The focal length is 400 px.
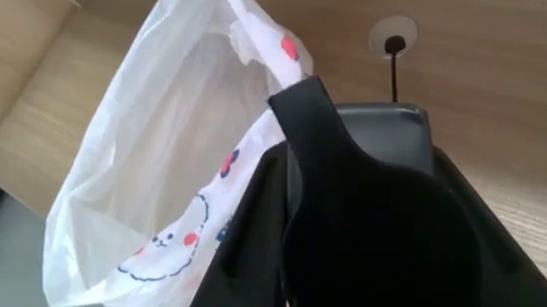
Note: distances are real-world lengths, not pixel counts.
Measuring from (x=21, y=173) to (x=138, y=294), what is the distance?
40.9 cm

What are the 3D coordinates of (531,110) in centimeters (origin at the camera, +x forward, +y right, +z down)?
(36.7, 25.2, -4.3)

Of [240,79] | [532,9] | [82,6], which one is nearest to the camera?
[532,9]

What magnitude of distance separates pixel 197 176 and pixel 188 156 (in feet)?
0.090

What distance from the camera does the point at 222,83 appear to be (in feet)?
1.679

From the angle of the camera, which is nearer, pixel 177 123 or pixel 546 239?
pixel 546 239

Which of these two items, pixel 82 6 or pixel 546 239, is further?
pixel 82 6

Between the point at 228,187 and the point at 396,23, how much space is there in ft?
0.924

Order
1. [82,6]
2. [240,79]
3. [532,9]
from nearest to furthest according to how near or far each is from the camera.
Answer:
[532,9], [240,79], [82,6]

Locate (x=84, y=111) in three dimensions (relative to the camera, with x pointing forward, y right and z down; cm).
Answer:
(65.7, -28.8, -6.4)

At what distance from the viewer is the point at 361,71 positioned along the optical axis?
468 millimetres

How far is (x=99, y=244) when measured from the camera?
426 mm

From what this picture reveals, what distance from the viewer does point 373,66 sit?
0.463 m

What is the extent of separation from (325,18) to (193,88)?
0.633 feet

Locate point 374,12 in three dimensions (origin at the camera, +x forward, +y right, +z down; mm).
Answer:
(494, 127, -174)

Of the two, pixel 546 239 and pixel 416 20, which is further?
pixel 416 20

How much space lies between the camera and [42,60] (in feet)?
2.511

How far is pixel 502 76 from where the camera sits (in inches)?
15.45

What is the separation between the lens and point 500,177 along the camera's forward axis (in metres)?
0.355

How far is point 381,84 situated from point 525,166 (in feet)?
0.571

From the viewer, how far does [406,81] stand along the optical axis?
438 mm

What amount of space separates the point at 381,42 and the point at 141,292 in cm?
37.2

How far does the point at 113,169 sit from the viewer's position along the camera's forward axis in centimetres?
44.4
